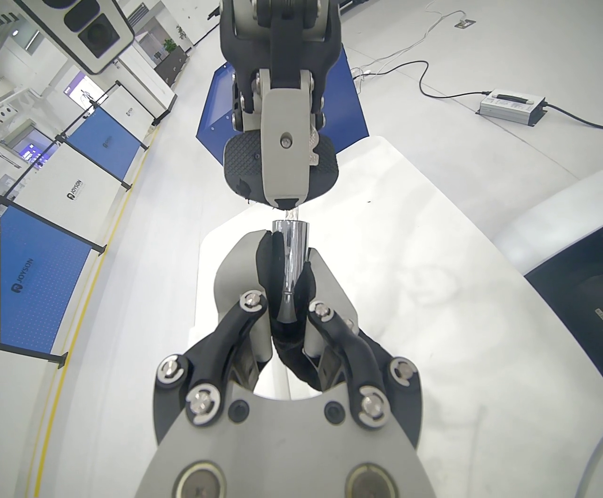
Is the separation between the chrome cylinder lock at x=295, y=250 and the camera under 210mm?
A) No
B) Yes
B)
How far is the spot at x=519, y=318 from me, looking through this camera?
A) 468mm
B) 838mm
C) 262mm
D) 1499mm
C)
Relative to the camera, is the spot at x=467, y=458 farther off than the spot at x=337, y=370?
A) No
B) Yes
B)
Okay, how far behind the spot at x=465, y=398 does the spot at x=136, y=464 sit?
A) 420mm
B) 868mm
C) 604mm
B)
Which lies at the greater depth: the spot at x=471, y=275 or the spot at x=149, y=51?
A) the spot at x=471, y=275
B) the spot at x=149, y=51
B)
